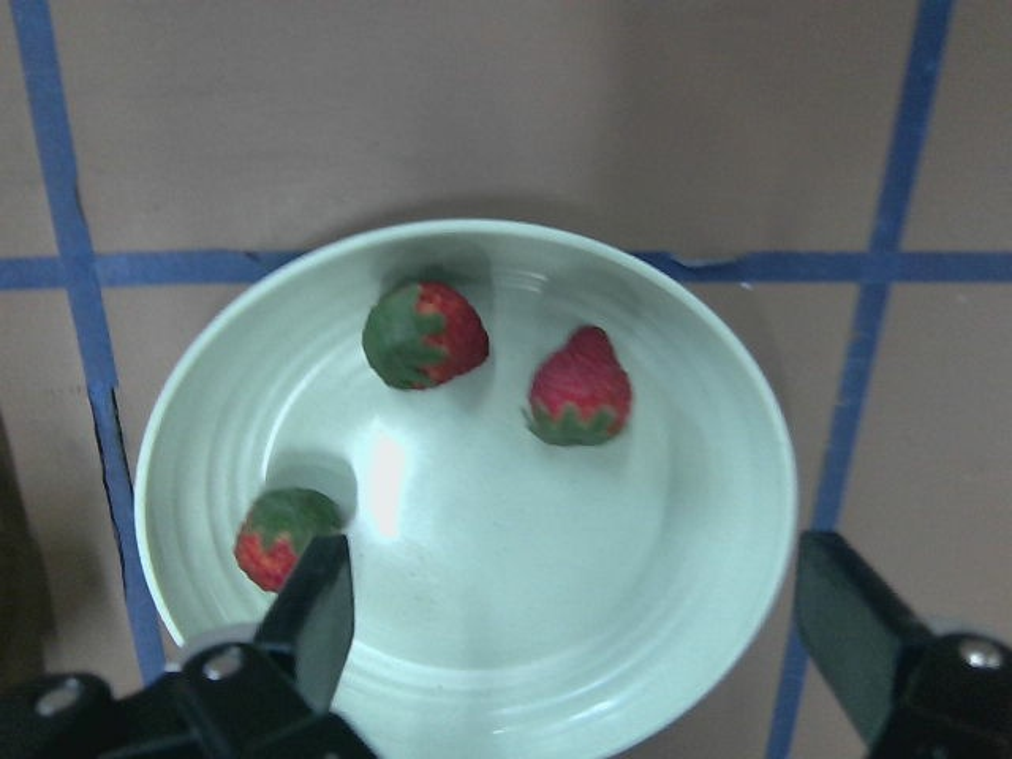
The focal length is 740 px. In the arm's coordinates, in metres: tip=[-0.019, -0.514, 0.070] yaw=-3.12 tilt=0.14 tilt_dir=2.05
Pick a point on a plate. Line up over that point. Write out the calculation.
Plate: at (557, 596)
Where the gripper would land: (550, 449)
Offset right in the picture ≈ 0.004 m
Offset up in the picture ≈ -0.062 m
Picture right, in the arm's axes = (cos(yaw), sin(yaw)) = (cos(-3.12), sin(-3.12)) = (-1.000, -0.022)
Picture up, in the arm's axes = (-sin(yaw), cos(yaw)) = (0.022, -1.000)
Move = offset right × picture right + offset up × picture up = 0.004 × (-1.000, -0.022) + (-0.062) × (0.022, -1.000) = (-0.005, 0.062) m
New position = tip + move = (-0.019, -0.514) + (-0.005, 0.062) = (-0.024, -0.452) m
Distance to move = √((-0.005)² + 0.062²) = 0.062 m
Lined up to begin with (within 0.02 m)? 0.062 ≥ 0.02, so no
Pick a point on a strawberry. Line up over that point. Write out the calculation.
Strawberry: at (581, 391)
Where the gripper would land: (550, 449)
Offset right in the picture ≈ 0.007 m
Offset up in the picture ≈ 0.019 m
Picture right, in the arm's axes = (cos(yaw), sin(yaw)) = (cos(-3.12), sin(-3.12)) = (-1.000, -0.022)
Picture up, in the arm's axes = (-sin(yaw), cos(yaw)) = (0.022, -1.000)
Move = offset right × picture right + offset up × picture up = 0.007 × (-1.000, -0.022) + 0.019 × (0.022, -1.000) = (-0.007, -0.019) m
New position = tip + move = (-0.019, -0.514) + (-0.007, -0.019) = (-0.026, -0.533) m
Distance to move = √((-0.007)² + (-0.019)²) = 0.02025 m
Lined up to begin with (within 0.02 m)? 0.02025 ≥ 0.02, so no
